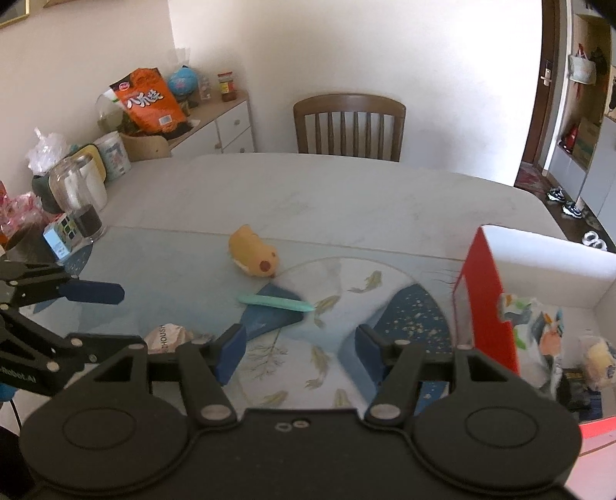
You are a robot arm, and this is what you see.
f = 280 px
Find a wooden chair. Give the pixel, then the depth in centimeters. -> (350,104), 101 cm
Locate a red box and estimate the distance from the camera (centimeters). -> (489,304), 22 cm
